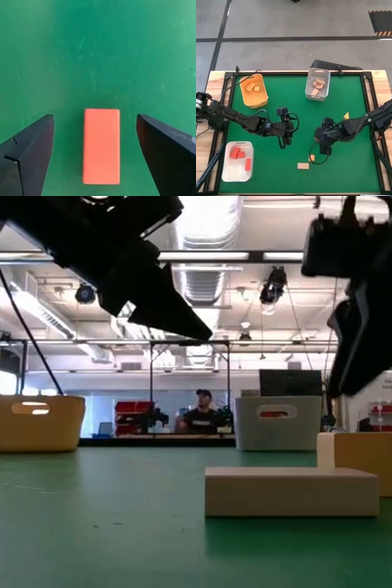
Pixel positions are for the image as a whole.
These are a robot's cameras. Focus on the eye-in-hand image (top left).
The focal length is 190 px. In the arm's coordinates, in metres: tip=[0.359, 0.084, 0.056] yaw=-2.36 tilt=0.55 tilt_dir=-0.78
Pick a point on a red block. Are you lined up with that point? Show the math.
Red block: pixel (102, 145)
Where the gripper would land: (95, 124)
Error right in the picture ≈ 0.005 m
Error up in the picture ≈ -0.018 m
Picture right, in the arm's axes = (cos(yaw), sin(yaw)) = (cos(-2.36), sin(-2.36)) = (-0.710, -0.704)
Picture up, in the arm's axes = (-sin(yaw), cos(yaw)) = (0.704, -0.710)
Move = error right · picture right + error up · picture up = 0.005 · (-0.710, -0.704) + (-0.018) · (0.704, -0.710) = (-0.016, 0.009) m
Goal = tip + move = (0.359, 0.084) + (-0.016, 0.009) = (0.343, 0.093) m
Length of the move = √((-0.016)² + 0.009²) = 0.018 m
Lined up (within 0.02 m)? 0.018 < 0.02, so yes
